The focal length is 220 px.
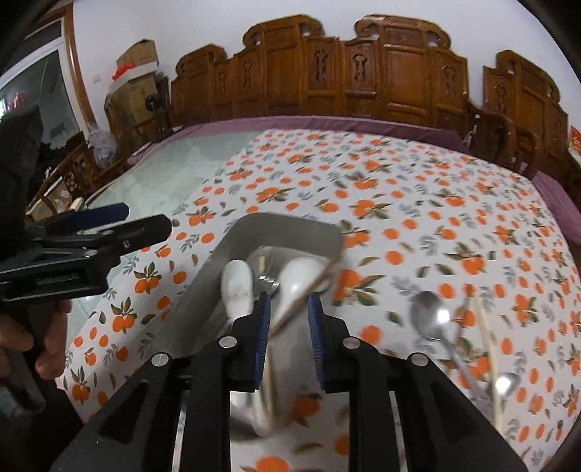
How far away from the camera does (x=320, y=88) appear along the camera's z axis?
101.0cm

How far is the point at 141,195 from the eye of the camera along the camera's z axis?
488 mm

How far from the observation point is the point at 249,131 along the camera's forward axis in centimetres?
103.0

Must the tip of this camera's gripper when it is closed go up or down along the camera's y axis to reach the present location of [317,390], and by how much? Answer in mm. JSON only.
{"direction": "down", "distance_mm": 88}

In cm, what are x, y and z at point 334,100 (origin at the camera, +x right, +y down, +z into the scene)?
(24.9, -78.5, 101.3)

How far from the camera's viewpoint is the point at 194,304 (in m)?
0.20

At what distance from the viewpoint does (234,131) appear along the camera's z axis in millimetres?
1077

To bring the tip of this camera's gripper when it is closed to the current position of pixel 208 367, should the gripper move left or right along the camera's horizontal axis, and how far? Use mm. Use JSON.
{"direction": "left", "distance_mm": 27}

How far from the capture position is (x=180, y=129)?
1456 millimetres

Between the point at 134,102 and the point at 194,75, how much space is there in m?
0.55

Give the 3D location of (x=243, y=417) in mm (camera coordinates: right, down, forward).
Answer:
(-39, 148, 148)

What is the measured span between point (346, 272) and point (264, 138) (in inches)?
19.21

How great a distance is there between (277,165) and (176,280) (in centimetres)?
30.4

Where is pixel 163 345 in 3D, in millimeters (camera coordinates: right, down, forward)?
(-112, 89, 162)

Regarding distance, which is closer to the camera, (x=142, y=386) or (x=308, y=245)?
(x=142, y=386)

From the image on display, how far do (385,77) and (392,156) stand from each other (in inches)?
32.55

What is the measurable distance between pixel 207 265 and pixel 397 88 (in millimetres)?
1208

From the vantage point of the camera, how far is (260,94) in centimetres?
116.2

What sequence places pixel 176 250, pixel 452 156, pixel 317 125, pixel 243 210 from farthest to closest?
pixel 317 125 > pixel 452 156 > pixel 243 210 > pixel 176 250

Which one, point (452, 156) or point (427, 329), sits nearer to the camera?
point (427, 329)

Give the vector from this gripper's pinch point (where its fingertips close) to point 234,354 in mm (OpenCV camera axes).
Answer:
(-21, 3, -57)

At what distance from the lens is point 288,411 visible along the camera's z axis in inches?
5.93

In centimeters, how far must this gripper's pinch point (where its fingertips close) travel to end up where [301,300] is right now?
8.1

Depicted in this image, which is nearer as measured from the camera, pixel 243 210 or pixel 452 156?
pixel 243 210

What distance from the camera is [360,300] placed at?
216 mm

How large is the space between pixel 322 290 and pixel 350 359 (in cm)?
15.5

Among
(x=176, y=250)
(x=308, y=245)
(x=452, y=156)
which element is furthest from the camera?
(x=452, y=156)
